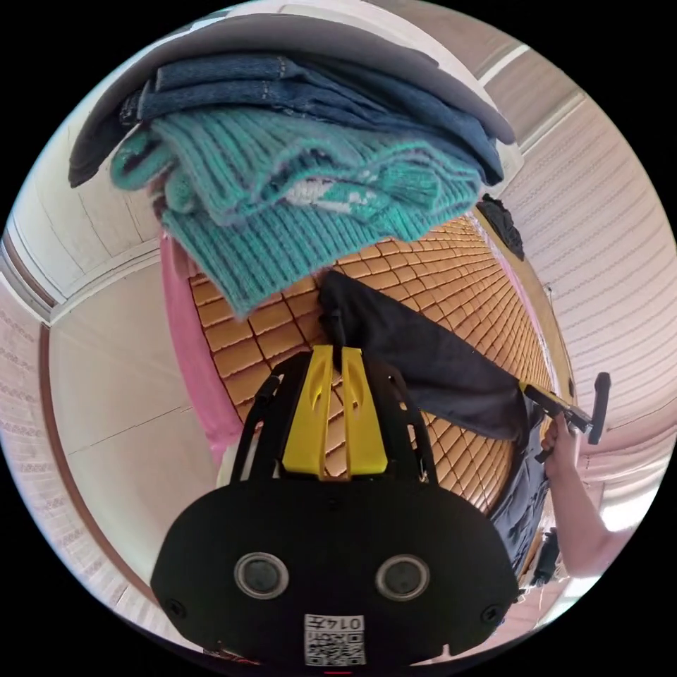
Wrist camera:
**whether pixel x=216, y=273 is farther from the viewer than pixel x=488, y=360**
No.

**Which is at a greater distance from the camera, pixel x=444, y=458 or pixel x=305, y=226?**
pixel x=444, y=458

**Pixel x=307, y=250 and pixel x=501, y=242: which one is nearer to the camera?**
pixel x=307, y=250

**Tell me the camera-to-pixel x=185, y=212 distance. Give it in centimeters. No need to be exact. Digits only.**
9

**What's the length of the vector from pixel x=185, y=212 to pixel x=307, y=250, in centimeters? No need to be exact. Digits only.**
9

